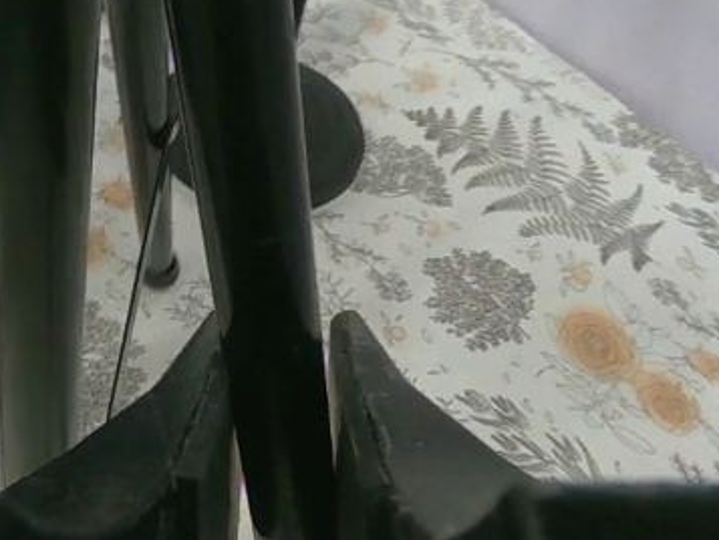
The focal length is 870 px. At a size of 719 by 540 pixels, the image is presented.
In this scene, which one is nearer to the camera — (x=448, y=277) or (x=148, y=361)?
(x=148, y=361)

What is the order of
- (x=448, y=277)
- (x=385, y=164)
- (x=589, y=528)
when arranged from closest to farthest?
(x=589, y=528)
(x=448, y=277)
(x=385, y=164)

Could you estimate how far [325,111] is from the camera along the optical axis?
45.9 cm

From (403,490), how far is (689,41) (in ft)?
1.696

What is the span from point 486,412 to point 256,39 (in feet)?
1.056

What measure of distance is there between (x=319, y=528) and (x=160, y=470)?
41 millimetres

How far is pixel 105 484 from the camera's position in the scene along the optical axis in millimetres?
76

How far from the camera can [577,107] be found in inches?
21.79

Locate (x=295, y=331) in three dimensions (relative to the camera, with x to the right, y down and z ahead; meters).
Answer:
(-0.008, 0.007, 0.104)

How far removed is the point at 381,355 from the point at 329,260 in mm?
298

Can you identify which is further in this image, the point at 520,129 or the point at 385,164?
the point at 520,129

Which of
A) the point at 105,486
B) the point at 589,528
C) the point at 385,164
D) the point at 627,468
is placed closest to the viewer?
the point at 589,528

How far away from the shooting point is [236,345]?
0.106 m

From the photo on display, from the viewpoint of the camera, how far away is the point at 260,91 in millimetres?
88

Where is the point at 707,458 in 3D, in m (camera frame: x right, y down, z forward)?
(0.154, 0.083, 0.404)

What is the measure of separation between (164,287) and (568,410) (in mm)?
188

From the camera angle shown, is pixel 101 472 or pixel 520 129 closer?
pixel 101 472

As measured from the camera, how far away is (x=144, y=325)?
36.8cm

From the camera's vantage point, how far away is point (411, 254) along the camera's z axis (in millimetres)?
435

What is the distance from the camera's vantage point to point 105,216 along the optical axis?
0.400m

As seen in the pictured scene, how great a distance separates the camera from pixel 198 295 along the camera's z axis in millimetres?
385

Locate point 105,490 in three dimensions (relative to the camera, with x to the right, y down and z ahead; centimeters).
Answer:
(-2.2, 1.9, 7.4)

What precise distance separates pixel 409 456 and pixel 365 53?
472mm
